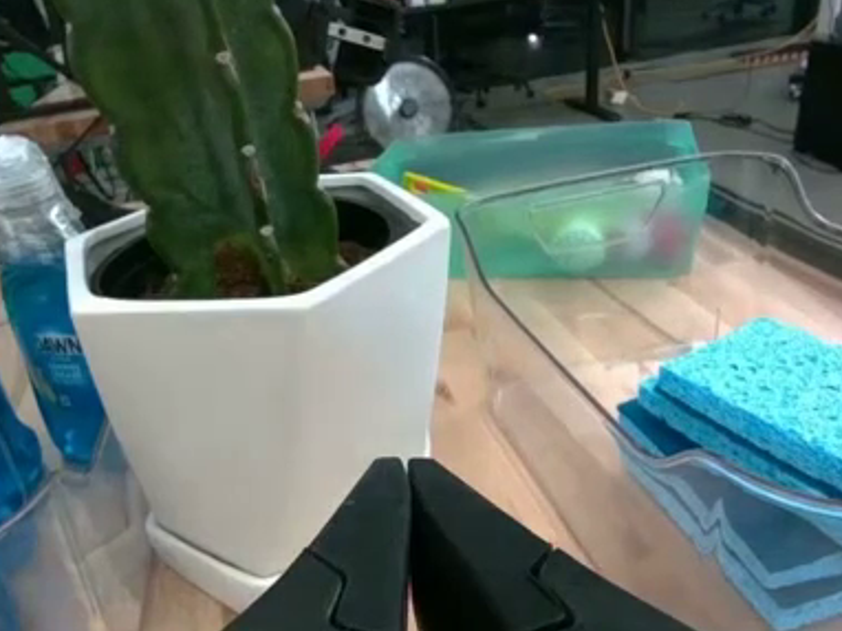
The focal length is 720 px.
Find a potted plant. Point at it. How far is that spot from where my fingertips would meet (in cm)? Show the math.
Where the fingertips would meet: at (419, 497), depth ≈ 10.9 cm
Potted plant: at (298, 409), depth ≈ 22.3 cm
Ahead = object depth - fingertip depth = 22.3 - 10.9 = 11.4 cm
Right of the fingertips ≈ -2.6 cm
Down from the fingertips ≈ -0.8 cm
Total distance = √(ahead² + right² + down²) = √(11.4² + (-2.6)² + (-0.8)²) = 11.7 cm
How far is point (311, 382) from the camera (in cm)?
21.9
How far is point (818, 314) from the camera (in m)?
0.421
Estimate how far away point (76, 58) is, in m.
0.210
